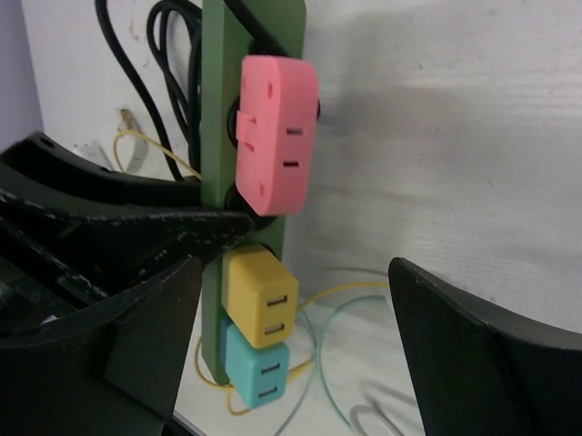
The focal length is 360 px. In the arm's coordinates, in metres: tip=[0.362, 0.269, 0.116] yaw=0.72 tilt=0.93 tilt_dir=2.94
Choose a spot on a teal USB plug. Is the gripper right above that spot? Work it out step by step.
Teal USB plug: at (255, 371)
Spot straight below the gripper: (398, 227)
Gap right in the image ≈ -0.035 m
Gap up in the image ≈ -0.068 m
Image right, in the arm's axes = (cos(yaw), sin(yaw)) = (cos(0.72), sin(0.72)) = (0.752, 0.659)
Image up, in the arm's axes = (-sin(yaw), cos(yaw)) = (-0.659, 0.752)
Move = gap right × image right + gap up × image up = -0.035 × (0.752, 0.659) + (-0.068) × (-0.659, 0.752) = (0.018, -0.074) m
New position = tip + move = (0.362, 0.269) + (0.018, -0.074) = (0.380, 0.195) m
Length of the move = √(0.018² + (-0.074)²) = 0.076 m
Lined up (within 0.02 m)? 0.076 ≥ 0.02, so no
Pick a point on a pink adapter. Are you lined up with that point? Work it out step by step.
Pink adapter: at (279, 88)
Spot straight below the gripper: (398, 227)
Gap right in the image ≈ -0.001 m
Gap up in the image ≈ 0.070 m
Image right, in the arm's axes = (cos(yaw), sin(yaw)) = (cos(0.72), sin(0.72)) = (0.752, 0.659)
Image up, in the arm's axes = (-sin(yaw), cos(yaw)) = (-0.659, 0.752)
Move = gap right × image right + gap up × image up = -0.001 × (0.752, 0.659) + 0.070 × (-0.659, 0.752) = (-0.047, 0.052) m
New position = tip + move = (0.362, 0.269) + (-0.047, 0.052) = (0.315, 0.321) m
Length of the move = √((-0.047)² + 0.052²) = 0.070 m
Lined up (within 0.02 m)? 0.070 ≥ 0.02, so no
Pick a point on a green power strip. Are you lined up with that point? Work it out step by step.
Green power strip: at (227, 41)
Spot straight below the gripper: (398, 227)
Gap right in the image ≈ -0.048 m
Gap up in the image ≈ 0.099 m
Image right, in the arm's axes = (cos(yaw), sin(yaw)) = (cos(0.72), sin(0.72)) = (0.752, 0.659)
Image up, in the arm's axes = (-sin(yaw), cos(yaw)) = (-0.659, 0.752)
Move = gap right × image right + gap up × image up = -0.048 × (0.752, 0.659) + 0.099 × (-0.659, 0.752) = (-0.101, 0.043) m
New position = tip + move = (0.362, 0.269) + (-0.101, 0.043) = (0.261, 0.312) m
Length of the move = √((-0.101)² + 0.043²) = 0.110 m
Lined up (within 0.02 m)? 0.110 ≥ 0.02, so no
